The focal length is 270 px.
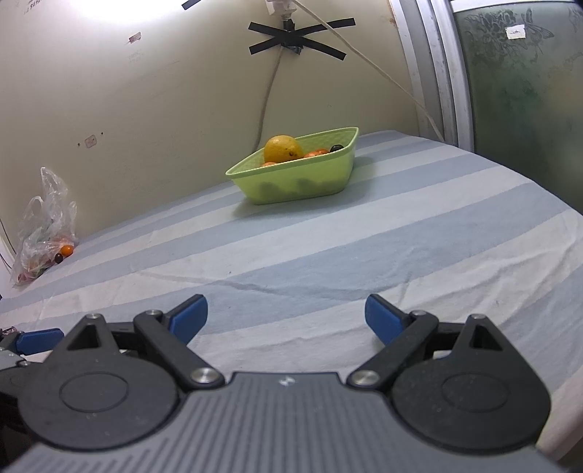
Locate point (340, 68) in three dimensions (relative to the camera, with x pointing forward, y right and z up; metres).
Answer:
(0.490, 0.115, 0.353)

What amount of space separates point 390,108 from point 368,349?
568mm

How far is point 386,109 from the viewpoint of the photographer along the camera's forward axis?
54.1 centimetres

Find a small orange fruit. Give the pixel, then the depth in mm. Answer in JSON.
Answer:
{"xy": [67, 249], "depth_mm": 492}

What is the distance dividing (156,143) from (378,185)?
0.469 meters

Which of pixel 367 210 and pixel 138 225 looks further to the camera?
pixel 138 225

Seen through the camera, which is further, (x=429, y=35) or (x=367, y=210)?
(x=429, y=35)

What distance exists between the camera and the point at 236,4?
0.397m

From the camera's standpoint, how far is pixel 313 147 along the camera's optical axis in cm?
44.3

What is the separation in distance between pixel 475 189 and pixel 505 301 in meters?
0.156

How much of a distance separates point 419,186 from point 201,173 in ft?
1.487

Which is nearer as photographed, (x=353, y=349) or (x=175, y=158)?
(x=353, y=349)

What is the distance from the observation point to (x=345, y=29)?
0.445m

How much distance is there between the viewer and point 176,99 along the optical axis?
48.3cm

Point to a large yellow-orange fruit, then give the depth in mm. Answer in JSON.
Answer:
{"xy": [282, 148], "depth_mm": 403}

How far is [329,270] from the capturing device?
0.209 metres

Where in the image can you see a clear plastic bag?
[42, 233]

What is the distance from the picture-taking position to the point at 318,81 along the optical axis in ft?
1.644

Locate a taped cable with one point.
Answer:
[292,40]

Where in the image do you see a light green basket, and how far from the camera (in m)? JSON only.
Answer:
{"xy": [302, 182], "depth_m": 0.317}

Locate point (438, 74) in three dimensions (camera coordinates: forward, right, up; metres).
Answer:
(0.444, 0.332, 0.349)

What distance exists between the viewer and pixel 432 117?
0.515 m
